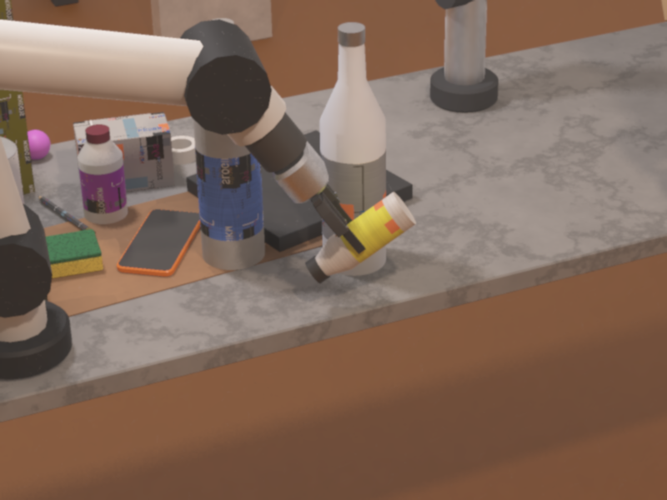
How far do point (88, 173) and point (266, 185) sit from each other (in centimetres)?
22.8

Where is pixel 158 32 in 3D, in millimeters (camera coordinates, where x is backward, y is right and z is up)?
(-3993, -429, 533)

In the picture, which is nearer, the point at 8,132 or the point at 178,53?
the point at 178,53

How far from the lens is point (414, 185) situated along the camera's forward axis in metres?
2.123

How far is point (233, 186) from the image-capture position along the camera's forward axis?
1.888m

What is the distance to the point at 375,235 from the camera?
1.814 m

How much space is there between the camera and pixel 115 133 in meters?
2.096

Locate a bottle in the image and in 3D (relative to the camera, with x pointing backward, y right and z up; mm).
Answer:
[354, 139], at (-1841, 24, 125)

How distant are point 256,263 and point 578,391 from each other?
993mm

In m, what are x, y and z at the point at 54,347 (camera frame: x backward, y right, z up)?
(-1.761, -0.302, -0.105)

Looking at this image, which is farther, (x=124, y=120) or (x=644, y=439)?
(x=644, y=439)

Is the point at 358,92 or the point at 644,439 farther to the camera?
the point at 644,439

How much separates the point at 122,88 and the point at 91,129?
1.183 feet

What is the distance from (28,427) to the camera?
271.6 centimetres

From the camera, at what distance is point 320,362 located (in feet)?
9.406

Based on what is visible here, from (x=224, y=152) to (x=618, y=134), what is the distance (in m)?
0.639

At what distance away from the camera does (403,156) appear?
2.195 meters

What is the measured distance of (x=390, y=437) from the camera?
2677 mm
